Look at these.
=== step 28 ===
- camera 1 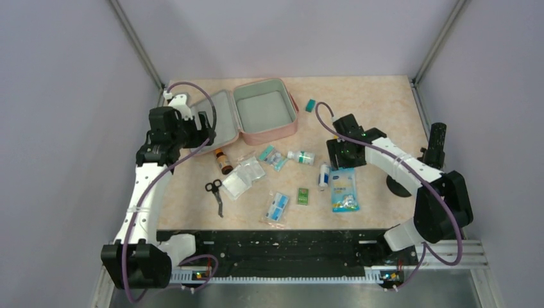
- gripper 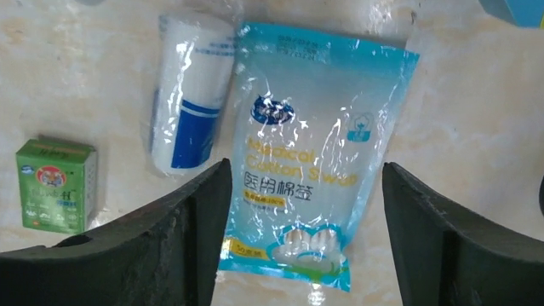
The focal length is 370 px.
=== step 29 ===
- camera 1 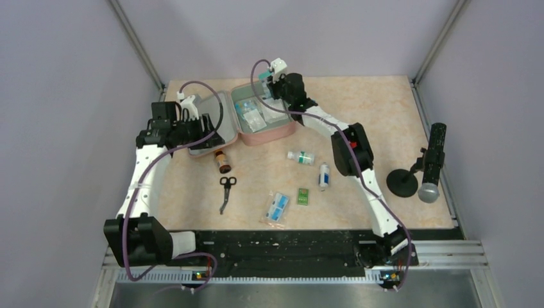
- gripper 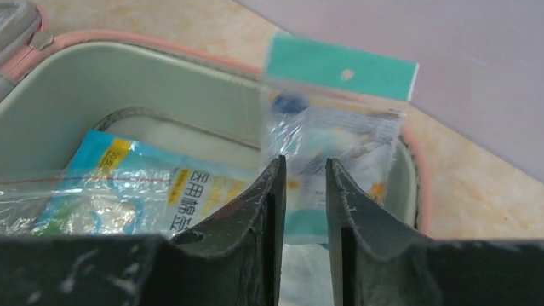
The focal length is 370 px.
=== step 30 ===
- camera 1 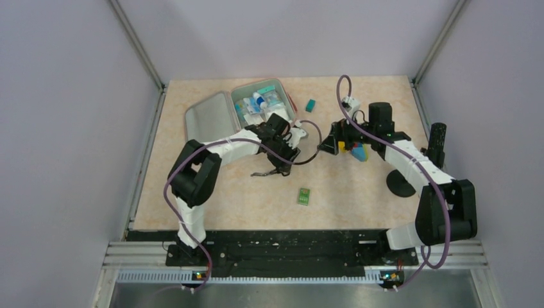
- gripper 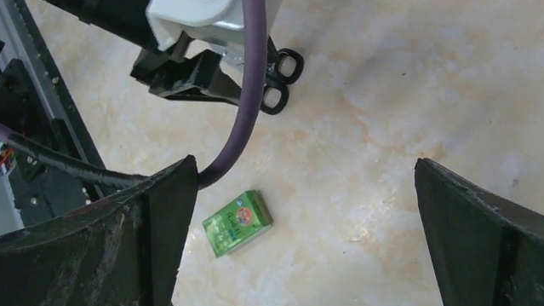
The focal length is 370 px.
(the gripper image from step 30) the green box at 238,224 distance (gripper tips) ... 19.2cm
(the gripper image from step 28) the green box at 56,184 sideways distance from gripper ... 14.6cm to the left
